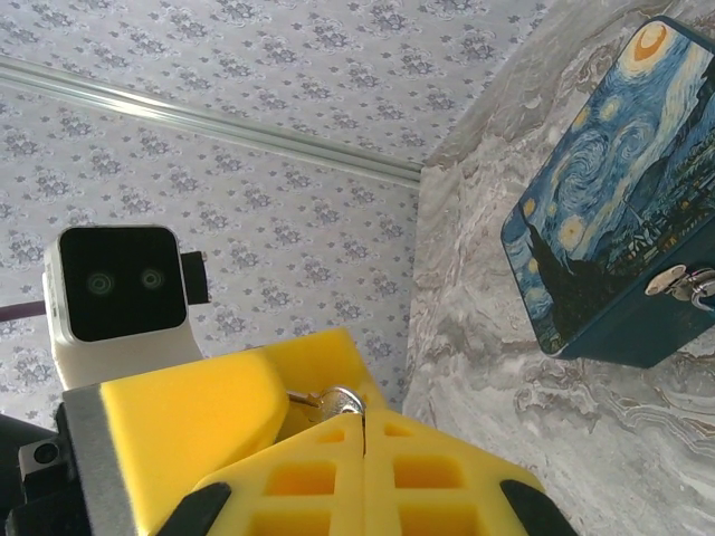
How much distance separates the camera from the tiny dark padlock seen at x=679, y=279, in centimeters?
21.6cm from the camera.
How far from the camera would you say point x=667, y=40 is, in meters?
0.230m.
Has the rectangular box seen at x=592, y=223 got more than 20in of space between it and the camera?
no
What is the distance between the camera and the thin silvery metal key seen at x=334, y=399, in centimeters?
11.3cm, roughly.
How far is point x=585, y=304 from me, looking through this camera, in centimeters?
Close to 25.1cm.
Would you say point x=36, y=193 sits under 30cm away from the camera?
no
